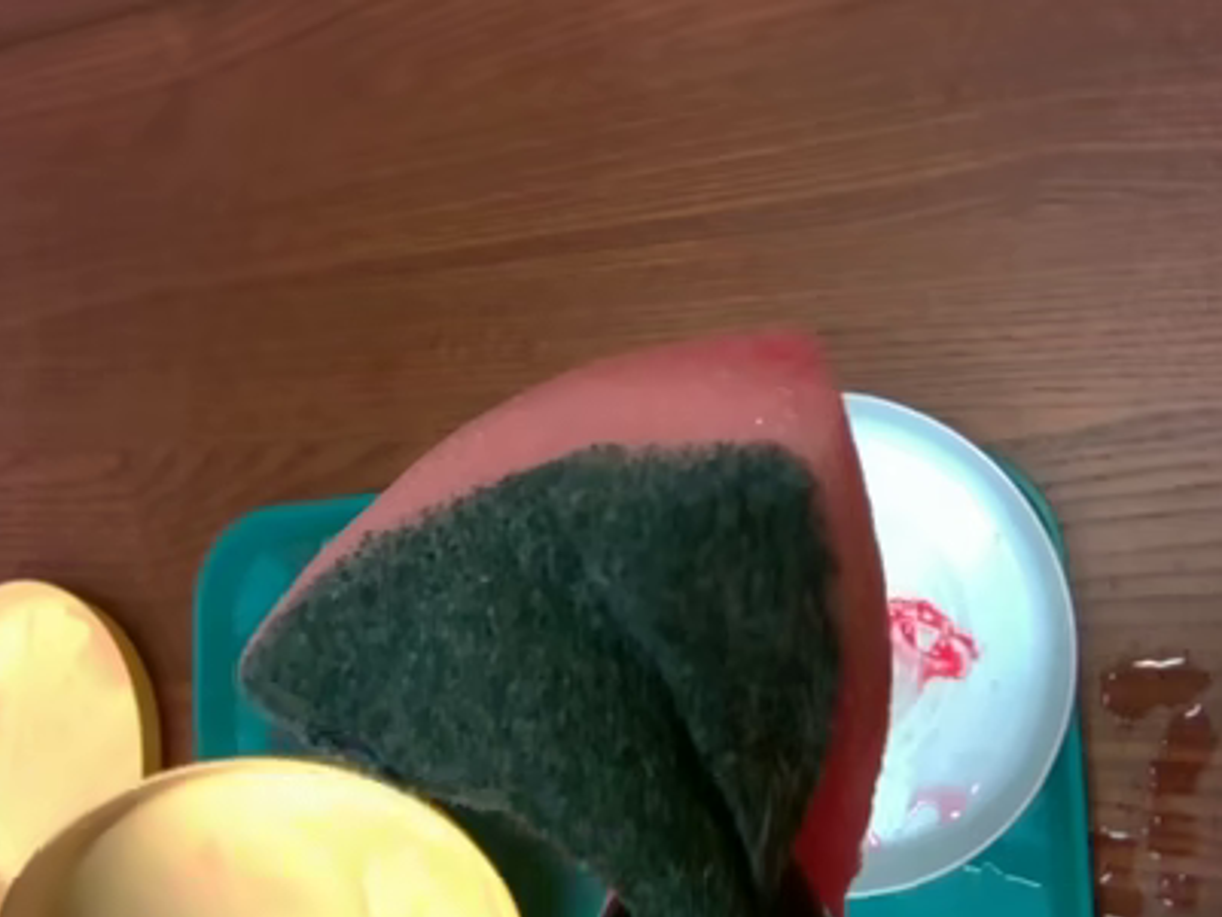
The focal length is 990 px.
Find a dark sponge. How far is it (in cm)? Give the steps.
Position in the image: (556, 653)
Edge pixels: (503, 812), (737, 445)
Apparent span = sqrt((737 - 503)**2 + (812 - 445)**2) = 435 px
True span ~ 4.2 cm
Distance from the camera = focal length * true span / apparent span = 990 * 4.2 / 435 = 9.6 cm
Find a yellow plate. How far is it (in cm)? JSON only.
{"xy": [35, 717], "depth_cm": 54.4}
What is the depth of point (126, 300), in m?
0.548
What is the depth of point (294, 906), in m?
0.366
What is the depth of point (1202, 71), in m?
0.359
